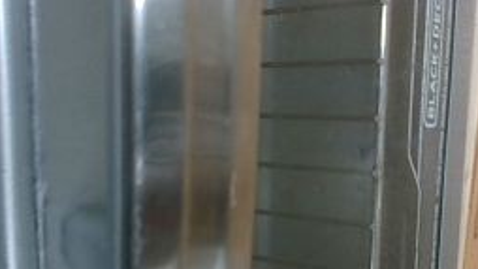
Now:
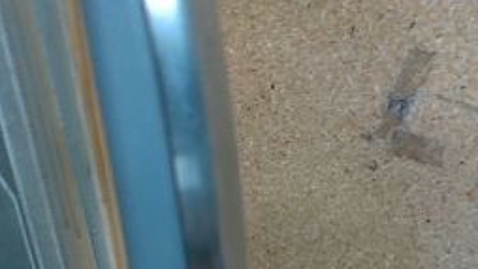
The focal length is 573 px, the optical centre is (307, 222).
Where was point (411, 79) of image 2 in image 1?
out of view
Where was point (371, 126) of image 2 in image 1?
out of view
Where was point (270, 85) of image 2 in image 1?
out of view
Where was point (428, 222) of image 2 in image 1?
out of view
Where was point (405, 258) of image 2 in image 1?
out of view
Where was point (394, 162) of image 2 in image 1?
out of view
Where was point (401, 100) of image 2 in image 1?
out of view
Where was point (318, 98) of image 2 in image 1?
out of view
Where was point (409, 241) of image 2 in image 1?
out of view
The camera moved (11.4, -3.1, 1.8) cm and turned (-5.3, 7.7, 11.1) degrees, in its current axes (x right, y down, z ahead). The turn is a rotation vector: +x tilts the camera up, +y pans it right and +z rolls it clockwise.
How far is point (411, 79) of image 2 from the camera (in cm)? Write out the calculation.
In image 1: out of view, so can't triangulate
Depth by eye ≈ 23.8 cm
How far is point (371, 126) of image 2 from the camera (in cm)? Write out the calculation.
In image 1: out of view, so can't triangulate
Depth by eye ≈ 25.0 cm
